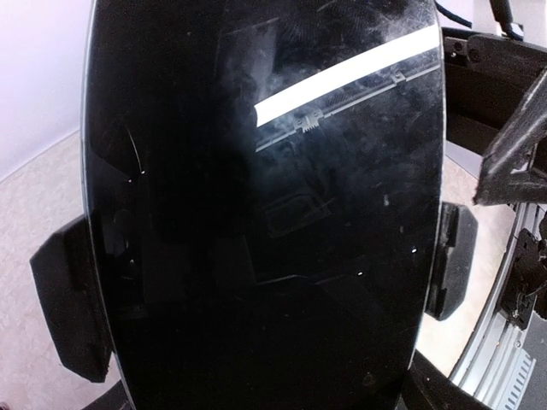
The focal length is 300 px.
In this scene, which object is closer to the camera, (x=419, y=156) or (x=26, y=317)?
(x=419, y=156)

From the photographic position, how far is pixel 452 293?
0.06 metres

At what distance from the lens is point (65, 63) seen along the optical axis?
1.330ft

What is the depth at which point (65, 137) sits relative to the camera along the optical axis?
496 mm

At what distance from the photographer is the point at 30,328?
0.894ft

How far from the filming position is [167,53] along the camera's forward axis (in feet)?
0.15

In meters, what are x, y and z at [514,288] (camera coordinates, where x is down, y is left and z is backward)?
(0.126, -0.365, -0.346)

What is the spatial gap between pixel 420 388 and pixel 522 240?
52.7cm

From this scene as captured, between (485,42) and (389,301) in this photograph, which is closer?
(389,301)

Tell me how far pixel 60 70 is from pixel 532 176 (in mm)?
620

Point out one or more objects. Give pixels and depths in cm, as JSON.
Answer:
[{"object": "dark screen", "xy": [256, 171], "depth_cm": 5.2}]

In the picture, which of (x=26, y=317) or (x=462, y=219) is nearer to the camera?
(x=462, y=219)

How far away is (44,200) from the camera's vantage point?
387 millimetres

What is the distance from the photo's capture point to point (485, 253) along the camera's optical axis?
0.40m

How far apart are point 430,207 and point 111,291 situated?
2.61 inches

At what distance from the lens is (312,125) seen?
5.2cm

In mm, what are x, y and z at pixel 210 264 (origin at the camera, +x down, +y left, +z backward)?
(11, 11, -53)

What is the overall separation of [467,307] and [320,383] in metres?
0.39
